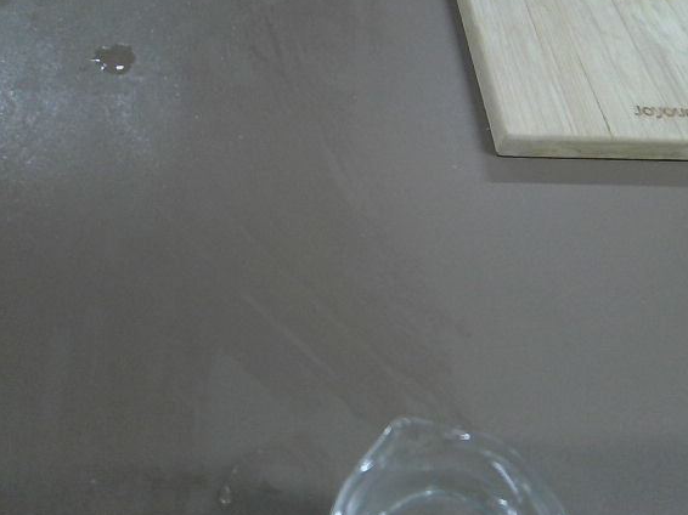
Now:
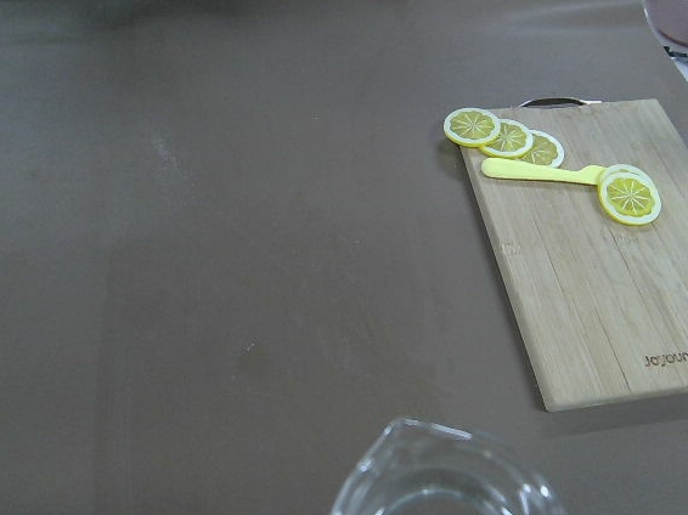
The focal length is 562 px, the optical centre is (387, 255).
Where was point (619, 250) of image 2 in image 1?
[615, 7]
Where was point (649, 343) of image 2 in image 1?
[643, 94]
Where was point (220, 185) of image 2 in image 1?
out of view
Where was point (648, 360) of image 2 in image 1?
[639, 109]
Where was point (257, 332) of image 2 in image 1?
[128, 32]
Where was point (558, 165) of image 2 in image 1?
out of view
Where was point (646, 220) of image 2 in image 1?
out of view
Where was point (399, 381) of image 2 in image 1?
[305, 102]
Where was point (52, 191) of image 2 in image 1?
out of view
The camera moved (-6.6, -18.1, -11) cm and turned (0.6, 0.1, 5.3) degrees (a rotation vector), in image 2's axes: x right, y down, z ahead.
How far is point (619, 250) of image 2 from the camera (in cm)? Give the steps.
Same point in image 1: (615, 7)
Lens distortion: small
Without the rotation = (615, 7) rotated by (-0.6, -0.1, -5.3) degrees = (589, -6)
Parallax in y = -6 − 250 = -256 px
Pixels from centre = -6 − 255 = -261 px
Depth = (focal length × move down − pixels from centre × move ahead) ÷ parallax = (562 × (-18.1) − (-261) × (-11)) ÷ (-256) = (-10172.2 − 2871) ÷ (-256) = -13043.2 ÷ (-256) = 51.0 cm
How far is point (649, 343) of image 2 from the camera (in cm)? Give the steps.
Same point in image 1: (643, 94)
Lens distortion: small
Without the rotation = (643, 94) rotated by (-0.6, -0.1, -5.3) degrees = (625, 78)
Parallax in y = 78 − 343 = -265 px
Pixels from centre = 78 − 255 = -177 px
Depth = (focal length × move down − pixels from centre × move ahead) ÷ parallax = (562 × (-18.1) − (-177) × (-11)) ÷ (-265) = (-10172.2 − 1947) ÷ (-265) = -12119.2 ÷ (-265) = 45.7 cm
